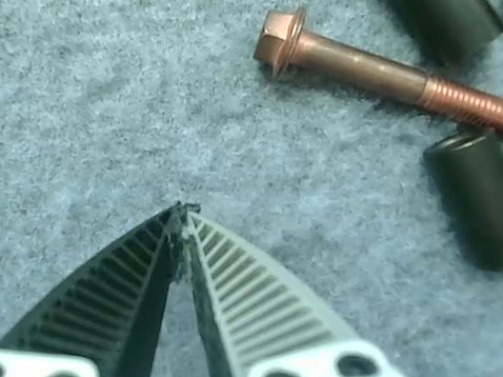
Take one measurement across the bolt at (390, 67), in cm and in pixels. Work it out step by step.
True size ~ 6.5 cm
Endpoints: (260, 35), (490, 93)
Size in pixels = sqrt((490 - 260)**2 + (93 - 35)**2) = 237 px
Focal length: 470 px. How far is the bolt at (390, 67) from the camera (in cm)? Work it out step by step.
Distance = focal length * true size / size in pixels = 470 * 6.5 / 237 = 12.9 cm
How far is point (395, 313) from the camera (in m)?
0.14
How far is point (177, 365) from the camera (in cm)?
14.5
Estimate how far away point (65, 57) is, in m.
0.15
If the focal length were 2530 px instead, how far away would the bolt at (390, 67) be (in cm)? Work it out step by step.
Distance = focal length * true size / size in pixels = 2530 * 6.5 / 237 = 69.4 cm
